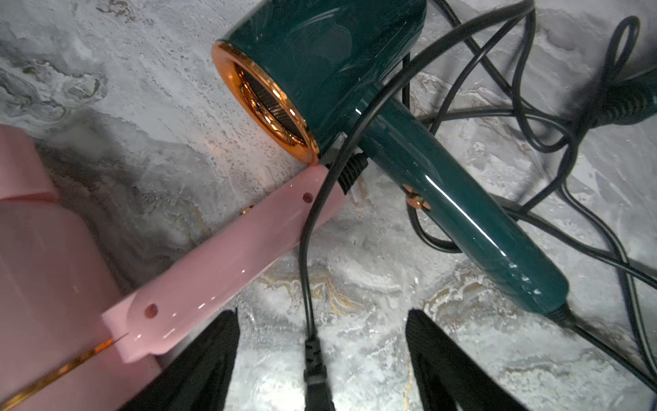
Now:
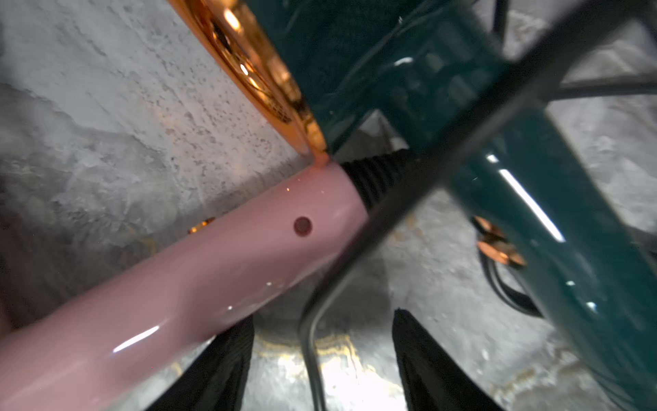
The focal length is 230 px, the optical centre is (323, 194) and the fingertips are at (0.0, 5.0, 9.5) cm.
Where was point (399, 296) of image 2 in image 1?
[358, 243]
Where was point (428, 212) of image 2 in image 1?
[375, 189]
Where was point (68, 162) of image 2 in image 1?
[144, 161]
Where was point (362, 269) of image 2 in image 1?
[334, 226]
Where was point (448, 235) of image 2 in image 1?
[388, 203]
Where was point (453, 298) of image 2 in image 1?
[394, 243]
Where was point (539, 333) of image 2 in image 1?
[449, 264]
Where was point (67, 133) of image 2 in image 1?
[144, 143]
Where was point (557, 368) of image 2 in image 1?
[463, 287]
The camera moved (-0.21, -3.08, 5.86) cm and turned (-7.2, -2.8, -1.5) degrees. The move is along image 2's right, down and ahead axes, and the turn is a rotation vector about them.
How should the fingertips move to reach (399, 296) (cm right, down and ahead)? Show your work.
Same point in image 1: (358, 243)
Lens distortion: small
With the camera's turn undone = (358, 243) rotated by (7.2, 2.8, 1.5) degrees = (368, 215)
Parallax in y = 215 - 296 = -81 px
Pixels from centre = 215 - 194 = 21 px
Depth = (focal length × move down - pixels from centre × move ahead) / parallax = (230 × (-3.08) - 21 × 5.86) / (-81) = (-708.4 - 123.06) / (-81) = -831.46 / (-81) = 10.3 cm
Right of the camera ≈ 3.4 cm
Down from the camera ≈ 4.3 cm
Offset = (right, down, depth) - fingertips = (3.4, 4.3, 10.3) - (0.0, 5.0, 9.5) = (3.4, -0.7, 0.8) cm
Would closing now pinch that exact spot? maybe
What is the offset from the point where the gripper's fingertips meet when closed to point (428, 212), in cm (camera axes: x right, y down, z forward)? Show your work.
Same point in image 1: (375, 189)
Lens distortion: small
With the camera's turn undone = (375, 189) rotated by (7.2, 2.8, 1.5) degrees = (388, 161)
Parallax in y = 161 - 212 = -51 px
Pixels from centre = 161 - 194 = -33 px
Depth = (focal length × move down - pixels from centre × move ahead) / parallax = (230 × (-3.08) - (-33) × 5.86) / (-51) = (-708.4 - (-193.38)) / (-51) = -515.02 / (-51) = 10.1 cm
Right of the camera = (x - centre x) × depth / focal length = (428 - 323) × 10.1 / 230 = 4.6 cm
Down from the camera = (y - centre y) × depth / focal length = (212 - 194) × 10.1 / 230 = 0.8 cm
Offset = (right, down, depth) - fingertips = (4.6, 0.8, 10.1) - (0.0, 5.0, 9.5) = (4.6, -4.2, 0.6) cm
Would closing now pinch that exact spot? no
